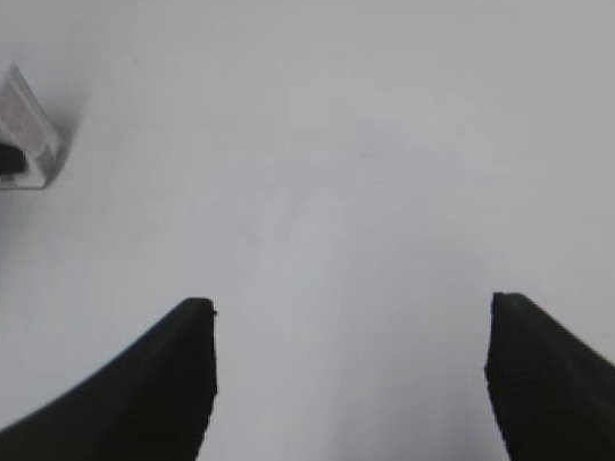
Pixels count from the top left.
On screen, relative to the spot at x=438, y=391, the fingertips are higher.
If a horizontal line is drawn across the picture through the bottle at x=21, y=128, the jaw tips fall below it.
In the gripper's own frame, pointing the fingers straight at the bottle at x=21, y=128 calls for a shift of 24.5 cm to the left and 3.9 cm down.
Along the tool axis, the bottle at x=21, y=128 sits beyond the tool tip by 32.4 cm.
